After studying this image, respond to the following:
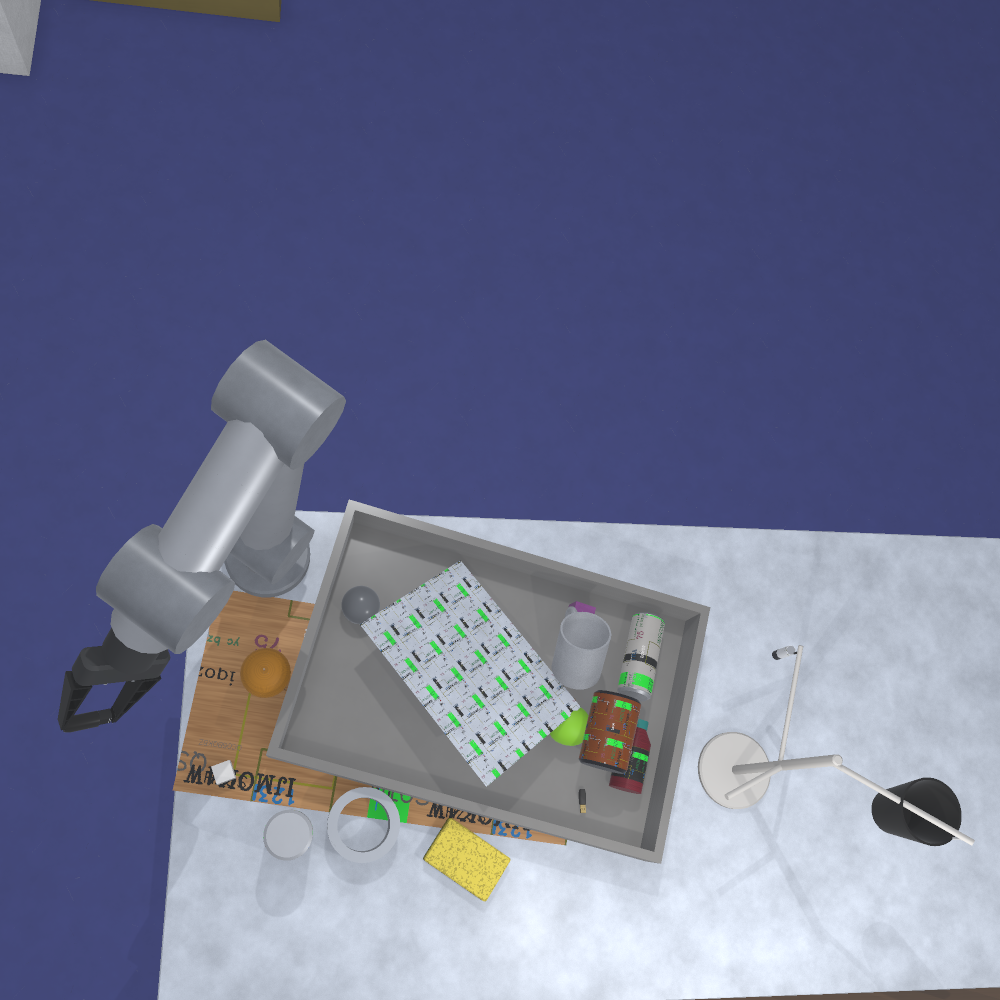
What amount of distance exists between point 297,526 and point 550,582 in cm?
44.4

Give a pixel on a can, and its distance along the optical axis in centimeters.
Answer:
[641,656], 159.1 centimeters

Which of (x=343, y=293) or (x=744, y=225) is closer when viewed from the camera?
(x=343, y=293)

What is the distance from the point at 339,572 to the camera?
63.73 inches

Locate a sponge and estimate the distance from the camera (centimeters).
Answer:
(466, 859), 150.3 centimeters

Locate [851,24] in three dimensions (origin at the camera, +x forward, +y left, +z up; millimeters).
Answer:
(3169, -1096, 1482)

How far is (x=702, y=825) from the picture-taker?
63.09 inches

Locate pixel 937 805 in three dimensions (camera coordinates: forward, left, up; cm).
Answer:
(132.6, -57.1, -39.8)

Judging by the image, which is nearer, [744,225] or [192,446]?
[192,446]

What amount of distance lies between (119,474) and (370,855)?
1.293 meters

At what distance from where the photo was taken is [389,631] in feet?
4.952

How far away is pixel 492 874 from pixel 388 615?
1.352 ft

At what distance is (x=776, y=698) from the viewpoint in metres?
1.683

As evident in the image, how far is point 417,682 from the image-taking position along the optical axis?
1483mm

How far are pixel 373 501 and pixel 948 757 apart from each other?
1373mm

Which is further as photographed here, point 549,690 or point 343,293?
point 343,293

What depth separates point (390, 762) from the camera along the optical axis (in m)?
1.548

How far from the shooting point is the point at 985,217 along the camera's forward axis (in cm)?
303.6

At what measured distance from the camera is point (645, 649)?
5.236 feet
